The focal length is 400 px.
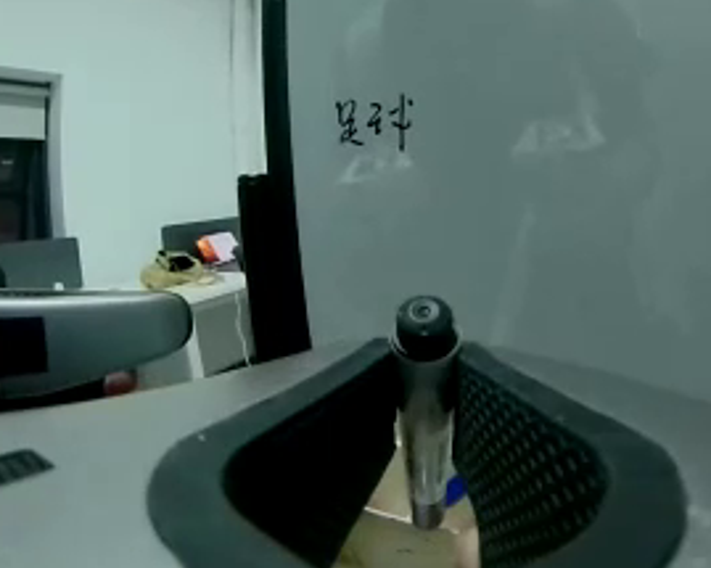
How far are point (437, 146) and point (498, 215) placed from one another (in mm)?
46

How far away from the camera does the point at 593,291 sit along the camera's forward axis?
16.8cm

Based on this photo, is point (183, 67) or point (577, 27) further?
point (183, 67)

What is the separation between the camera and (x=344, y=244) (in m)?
0.232

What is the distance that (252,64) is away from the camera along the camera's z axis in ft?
7.919

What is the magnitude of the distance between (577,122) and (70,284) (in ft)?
6.864

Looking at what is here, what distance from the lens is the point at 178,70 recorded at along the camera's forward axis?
2101mm

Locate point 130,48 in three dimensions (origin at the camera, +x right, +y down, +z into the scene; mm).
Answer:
(-1312, -1202, 1869)

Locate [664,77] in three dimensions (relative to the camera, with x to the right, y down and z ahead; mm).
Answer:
(132, -81, 123)

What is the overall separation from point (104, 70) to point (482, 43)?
2375 mm

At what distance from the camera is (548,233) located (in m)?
0.171

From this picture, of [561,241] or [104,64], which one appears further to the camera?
[104,64]

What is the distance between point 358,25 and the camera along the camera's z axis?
0.190m

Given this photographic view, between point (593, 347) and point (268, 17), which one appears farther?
point (268, 17)

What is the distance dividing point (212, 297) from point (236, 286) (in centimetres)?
15.1

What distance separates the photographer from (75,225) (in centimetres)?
184.9

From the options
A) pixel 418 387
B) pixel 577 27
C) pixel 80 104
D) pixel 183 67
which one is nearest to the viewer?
pixel 418 387

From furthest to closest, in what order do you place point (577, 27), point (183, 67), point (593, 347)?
point (183, 67) > point (593, 347) > point (577, 27)

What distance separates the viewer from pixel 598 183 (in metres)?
0.153

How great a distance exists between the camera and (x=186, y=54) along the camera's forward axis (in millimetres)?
2110

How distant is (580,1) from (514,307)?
0.152m

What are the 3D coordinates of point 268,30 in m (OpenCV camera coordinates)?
(-0.062, -0.157, 0.222)

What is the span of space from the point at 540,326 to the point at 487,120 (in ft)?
0.342
